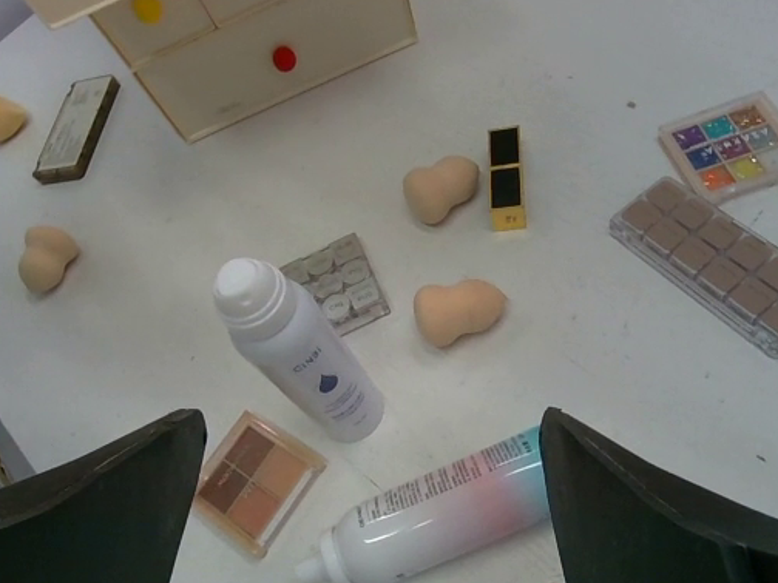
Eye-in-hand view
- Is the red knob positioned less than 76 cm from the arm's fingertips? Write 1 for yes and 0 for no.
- 1
